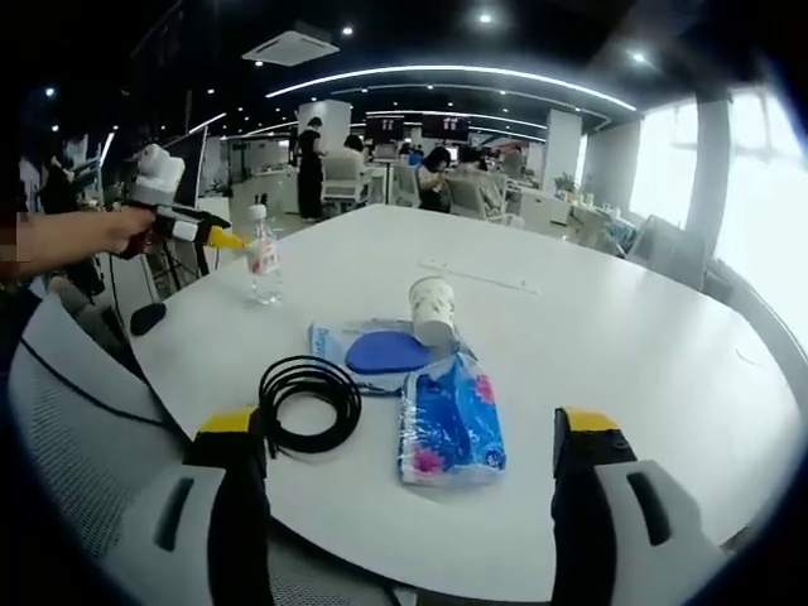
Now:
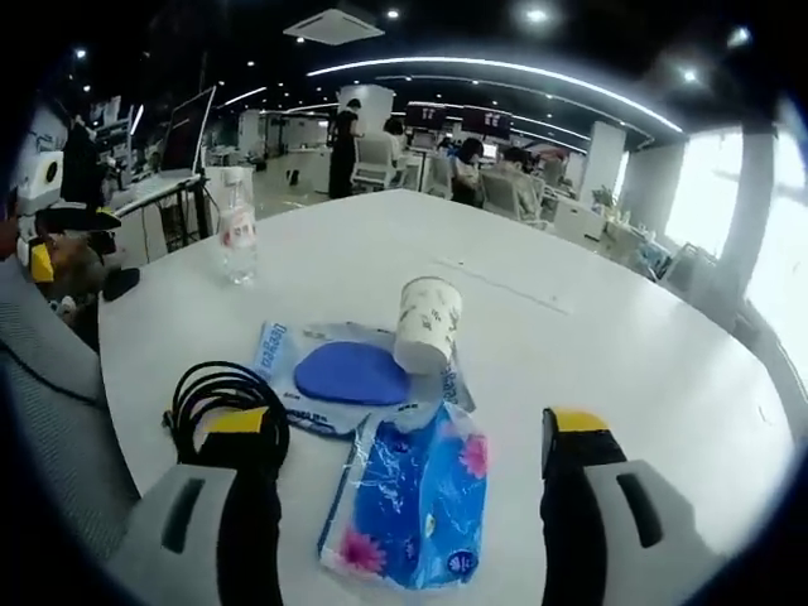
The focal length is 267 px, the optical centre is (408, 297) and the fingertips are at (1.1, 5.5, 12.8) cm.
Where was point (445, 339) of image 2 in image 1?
[449, 317]
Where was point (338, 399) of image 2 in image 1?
[383, 370]
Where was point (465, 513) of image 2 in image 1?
[487, 426]
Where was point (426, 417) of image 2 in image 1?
[447, 366]
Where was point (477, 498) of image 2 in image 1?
[493, 416]
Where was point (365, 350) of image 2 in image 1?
[392, 335]
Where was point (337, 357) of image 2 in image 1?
[374, 343]
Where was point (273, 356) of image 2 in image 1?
[324, 351]
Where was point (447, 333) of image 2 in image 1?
[449, 314]
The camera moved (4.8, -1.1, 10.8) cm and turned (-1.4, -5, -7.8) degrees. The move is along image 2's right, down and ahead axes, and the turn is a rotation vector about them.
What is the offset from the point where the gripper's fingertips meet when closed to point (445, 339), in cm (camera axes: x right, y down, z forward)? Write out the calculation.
Same point in image 1: (449, 317)
Lens distortion: small
Without the rotation = (449, 317) rotated by (1.4, 5, 7.8) degrees = (470, 318)
Shift in x = 470 − 445 = 25 px
Pixels from centre = 470 − 408 = 62 px
Depth = (focal length × move right − pixels from centre × move ahead) / shift = (267 × 4.8 − 62 × 10.8) / 25 = (1281.6 − 669.6) / 25 = 612 / 25 = 24.5 cm
Right of the camera = (x − centre x) × depth / focal length = (445 − 408) × 24.5 / 267 = 3.4 cm
Down from the camera = (y − centre y) × depth / focal length = (339 − 297) × 24.5 / 267 = 3.9 cm
From the fingertips = (right, down, depth) − fingertips = (3.4, 3.9, 24.5) − (1.1, 5.5, 12.8) = (2.3, -1.6, 11.7) cm
Would closing now pinch that exact spot? no
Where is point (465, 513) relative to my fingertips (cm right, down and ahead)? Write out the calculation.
Same point in image 1: (487, 426)
Lens distortion: too large to triangulate
Depth ≈ 13.5 cm
Right of the camera ≈ 3.9 cm
Down from the camera ≈ 14.7 cm
From the fingertips = (right, down, depth) − fingertips = (3.9, 14.7, 13.5) − (1.1, 5.5, 12.8) = (2.8, 9.2, 0.7) cm
Would closing now pinch that exact spot? no
